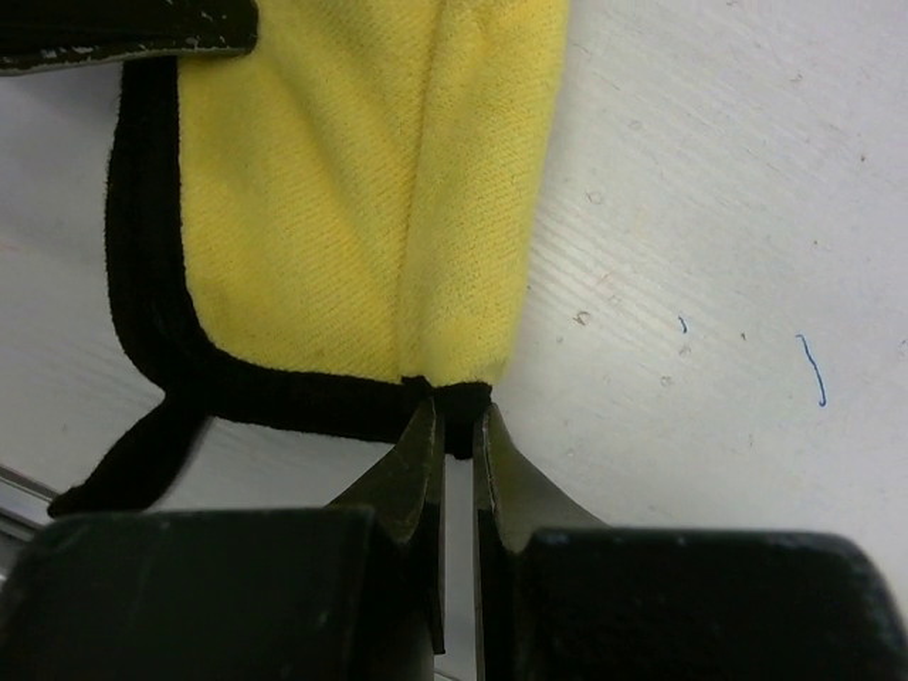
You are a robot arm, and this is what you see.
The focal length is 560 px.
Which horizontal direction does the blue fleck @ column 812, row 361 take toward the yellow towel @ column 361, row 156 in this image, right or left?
Left.
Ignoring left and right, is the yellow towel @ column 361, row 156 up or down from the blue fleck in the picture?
Up.
